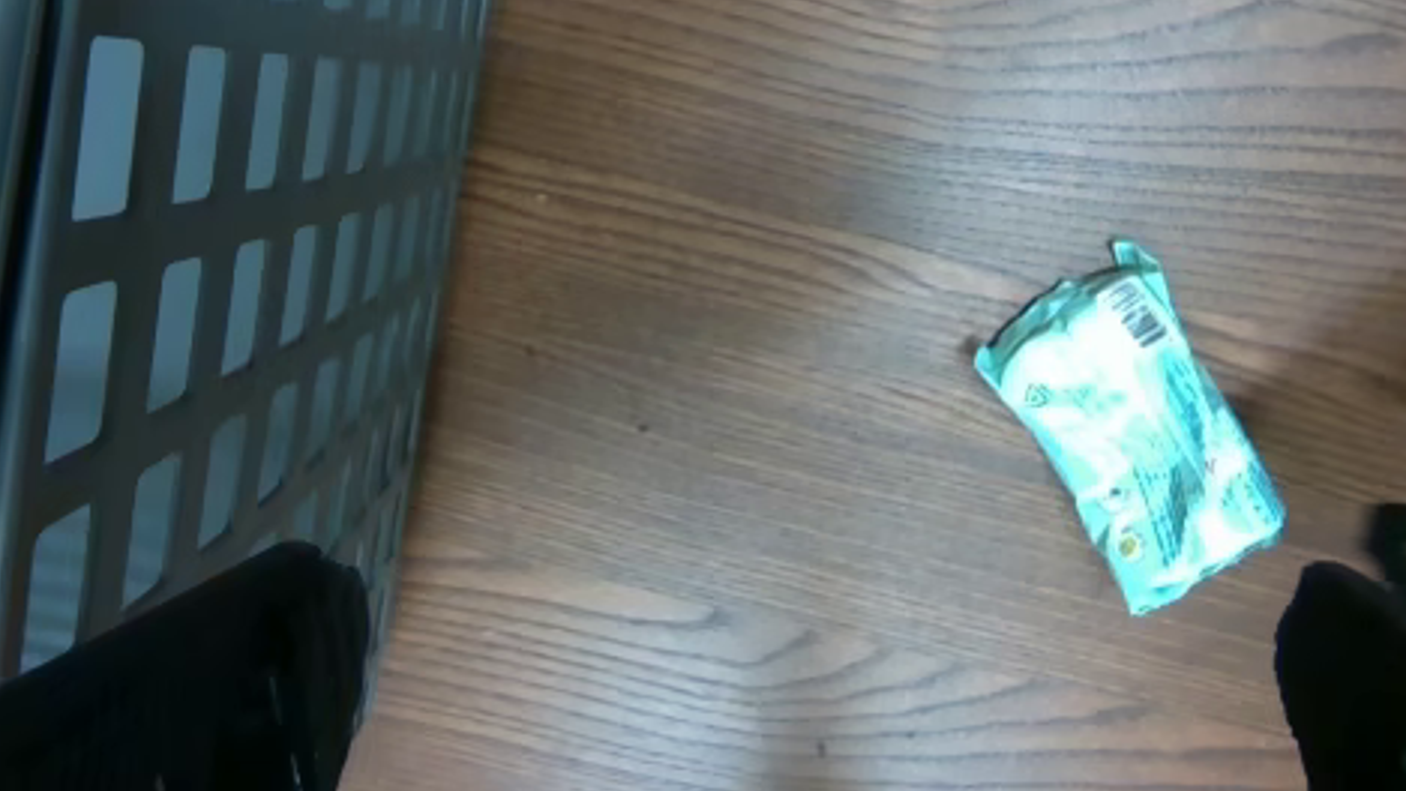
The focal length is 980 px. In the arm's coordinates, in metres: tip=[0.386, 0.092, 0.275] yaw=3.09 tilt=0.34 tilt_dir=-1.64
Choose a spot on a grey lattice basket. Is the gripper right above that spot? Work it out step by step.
Grey lattice basket: pixel (259, 43)
Where the gripper would land: (808, 262)
Error right in the picture ~ -0.098 m
Error up in the picture ~ 0.062 m
Picture right, in the arm's axes = (cos(yaw), sin(yaw)) = (cos(3.09), sin(3.09)) = (-0.999, 0.052)
Picture up, in the arm's axes = (-sin(yaw), cos(yaw)) = (-0.052, -0.999)
Move = error right * picture right + error up * picture up = -0.098 * (-0.999, 0.052) + 0.062 * (-0.052, -0.999) = (0.095, -0.067) m
Target = tip + move = (0.386, 0.092) + (0.095, -0.067) = (0.481, 0.025) m
Length of the move = sqrt(0.095**2 + (-0.067)**2) = 0.116 m
Lined up (within 0.02 m)? 0.116 >= 0.02, so no
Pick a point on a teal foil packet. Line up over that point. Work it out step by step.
Teal foil packet: pixel (1086, 364)
Where the gripper would land: (808, 262)
Error right in the picture ~ 0.102 m
Error up in the picture ~ -0.034 m
Picture right, in the arm's axes = (cos(yaw), sin(yaw)) = (cos(3.09), sin(3.09)) = (-0.999, 0.052)
Picture up, in the arm's axes = (-sin(yaw), cos(yaw)) = (-0.052, -0.999)
Move = error right * picture right + error up * picture up = 0.102 * (-0.999, 0.052) + (-0.034) * (-0.052, -0.999) = (-0.100, 0.039) m
Target = tip + move = (0.386, 0.092) + (-0.100, 0.039) = (0.286, 0.131) m
Length of the move = sqrt((-0.100)**2 + 0.039**2) = 0.107 m
Already lined up (within 0.02 m)? 0.107 >= 0.02, so no
